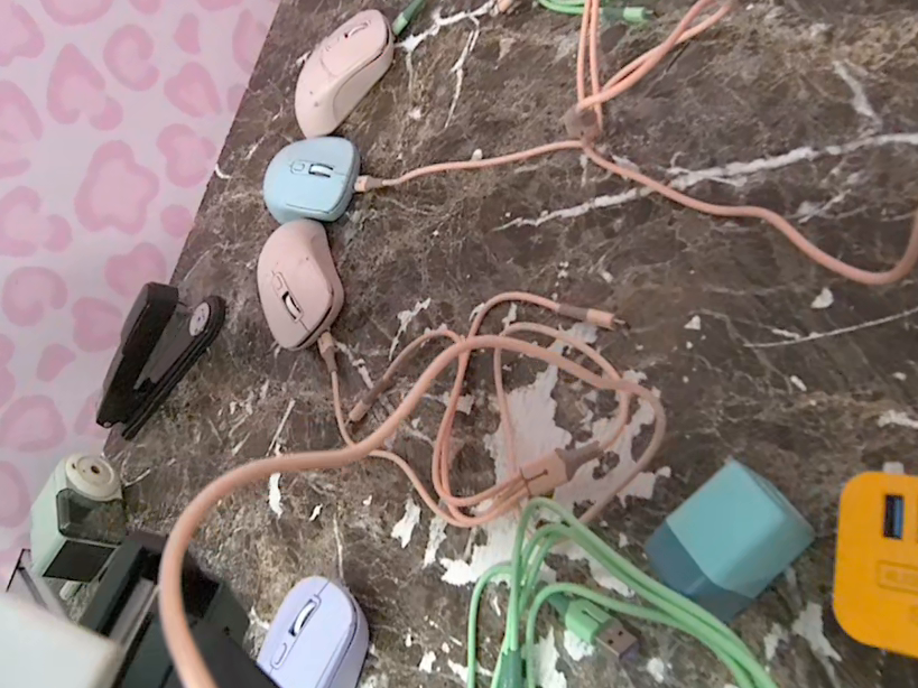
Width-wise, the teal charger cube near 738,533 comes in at 4.7 centimeters.
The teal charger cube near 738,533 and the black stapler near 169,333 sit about 51.4 centimeters from each other.
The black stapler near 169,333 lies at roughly 65.6 centimeters from the camera.
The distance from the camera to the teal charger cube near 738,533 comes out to 25.3 centimeters.
